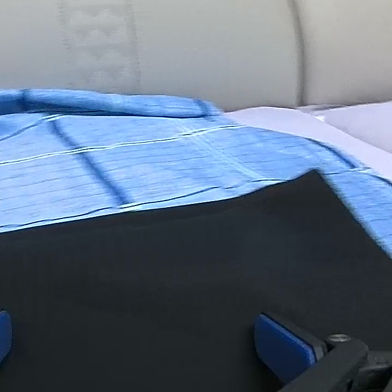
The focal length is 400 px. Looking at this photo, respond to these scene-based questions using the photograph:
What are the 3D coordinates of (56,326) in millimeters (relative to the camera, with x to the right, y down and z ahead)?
(-49, 46, 131)

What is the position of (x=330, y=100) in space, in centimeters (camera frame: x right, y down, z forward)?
(22.9, -15.9, 63.7)

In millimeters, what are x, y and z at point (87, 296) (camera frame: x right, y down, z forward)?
(-40, 38, 145)

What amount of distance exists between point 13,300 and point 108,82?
1.165 feet

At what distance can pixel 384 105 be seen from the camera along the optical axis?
0.64 metres

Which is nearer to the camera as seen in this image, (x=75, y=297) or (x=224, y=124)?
(x=75, y=297)

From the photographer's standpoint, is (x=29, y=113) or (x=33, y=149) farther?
(x=29, y=113)

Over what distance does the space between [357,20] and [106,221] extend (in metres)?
0.63

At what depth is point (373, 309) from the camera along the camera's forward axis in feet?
0.53

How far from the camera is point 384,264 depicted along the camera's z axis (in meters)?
0.19

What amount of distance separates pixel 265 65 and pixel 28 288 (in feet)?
1.64

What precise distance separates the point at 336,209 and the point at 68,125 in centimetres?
27.5

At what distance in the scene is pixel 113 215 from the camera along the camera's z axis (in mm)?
214

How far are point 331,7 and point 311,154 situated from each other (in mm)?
408

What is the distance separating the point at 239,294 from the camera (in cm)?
15.2

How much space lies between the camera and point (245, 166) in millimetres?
310

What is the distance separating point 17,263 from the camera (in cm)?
15.6

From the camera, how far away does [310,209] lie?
0.23 metres

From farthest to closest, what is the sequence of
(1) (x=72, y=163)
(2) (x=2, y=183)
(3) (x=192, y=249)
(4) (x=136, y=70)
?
1. (4) (x=136, y=70)
2. (1) (x=72, y=163)
3. (2) (x=2, y=183)
4. (3) (x=192, y=249)

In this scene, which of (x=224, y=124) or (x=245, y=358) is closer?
(x=245, y=358)

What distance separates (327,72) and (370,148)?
0.21 meters

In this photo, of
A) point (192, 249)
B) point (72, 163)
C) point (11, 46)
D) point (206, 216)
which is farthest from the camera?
point (11, 46)

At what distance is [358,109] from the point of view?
24.37 inches
